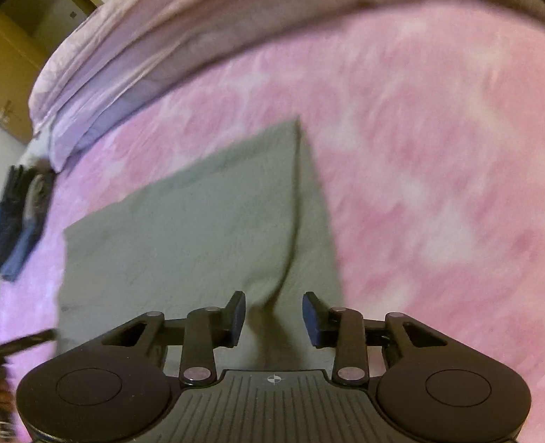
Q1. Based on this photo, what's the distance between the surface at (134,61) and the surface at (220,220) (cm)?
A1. 38.1 cm

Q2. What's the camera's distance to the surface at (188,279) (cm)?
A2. 23.0 cm

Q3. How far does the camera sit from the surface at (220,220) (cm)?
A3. 24.2 cm

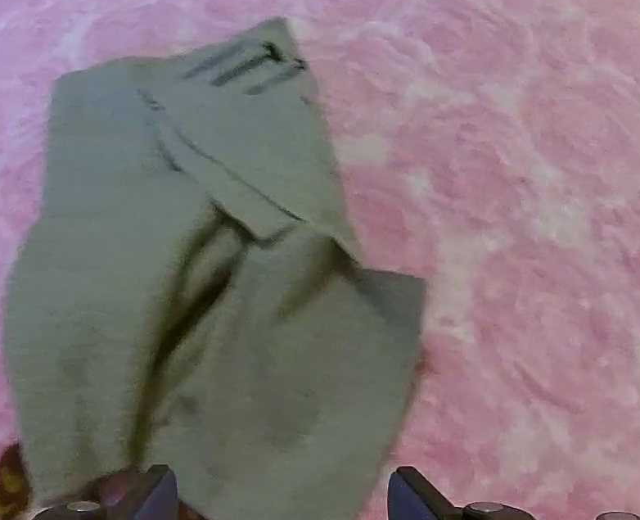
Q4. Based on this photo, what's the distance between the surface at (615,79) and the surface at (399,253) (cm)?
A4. 24.3 cm

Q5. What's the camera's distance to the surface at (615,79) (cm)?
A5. 43.7 cm

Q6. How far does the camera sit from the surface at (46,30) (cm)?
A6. 56.3 cm

